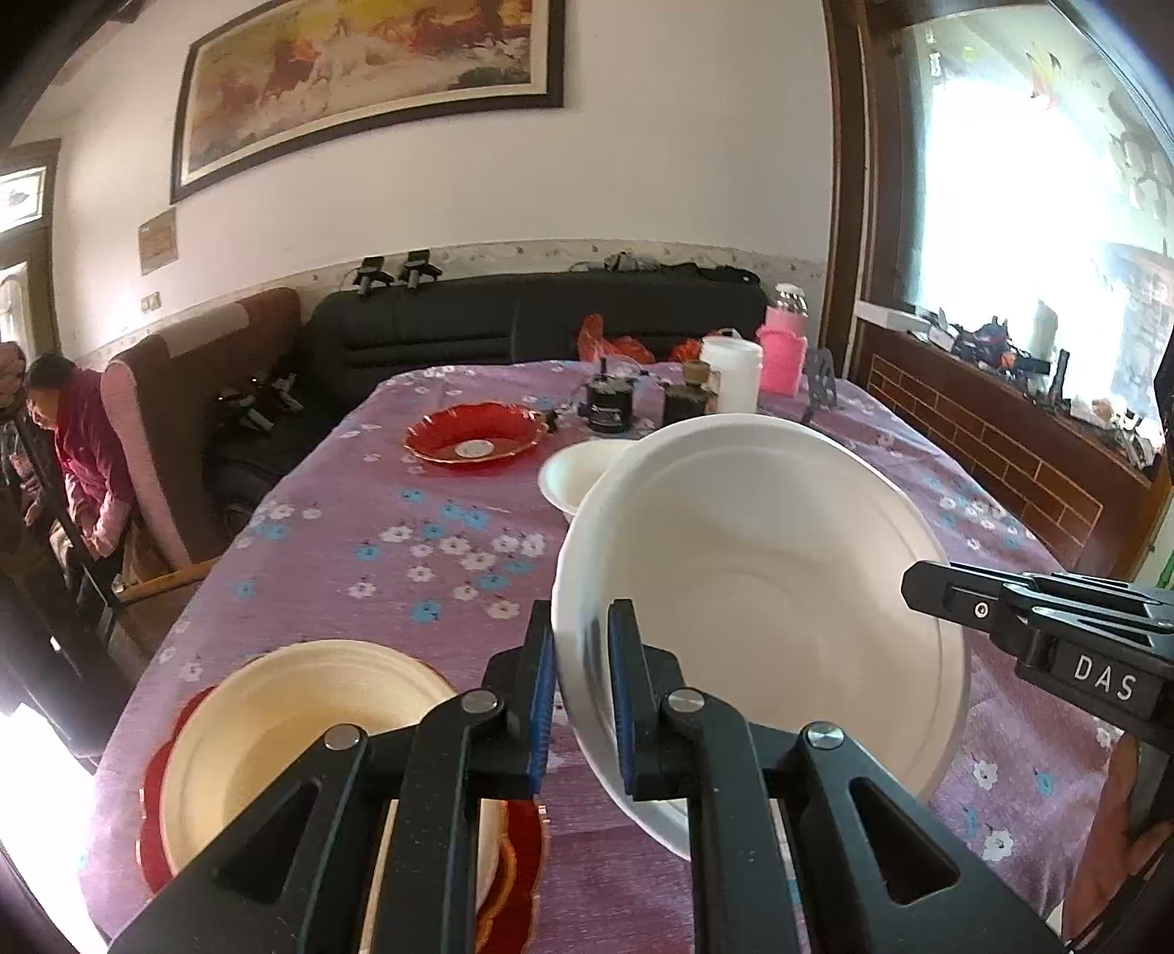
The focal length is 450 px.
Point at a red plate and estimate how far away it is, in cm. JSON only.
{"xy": [462, 435], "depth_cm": 53.4}
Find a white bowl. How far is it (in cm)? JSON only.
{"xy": [760, 551], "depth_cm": 17.2}
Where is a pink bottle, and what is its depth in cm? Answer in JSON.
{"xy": [780, 336], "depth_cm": 64.3}
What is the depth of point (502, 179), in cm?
143.2
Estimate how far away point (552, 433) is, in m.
0.551
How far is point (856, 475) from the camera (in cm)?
15.7
